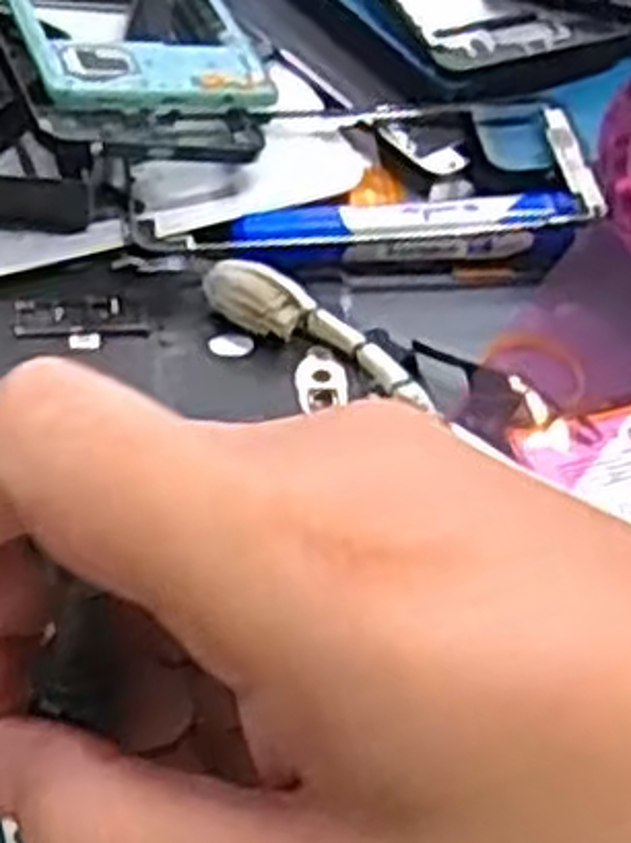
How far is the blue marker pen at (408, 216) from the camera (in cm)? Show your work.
Edges: (228, 233), (581, 209)
Actual span across the line of sight ≈ 10.5 cm
Span in the image = √((581 − 228)² + (233 − 209)²) = 354 px
Focal length ≈ 1370 px
Distance from the camera = focal length × actual span / span in the image = 1370 × 10.5 / 354 = 40.6 cm
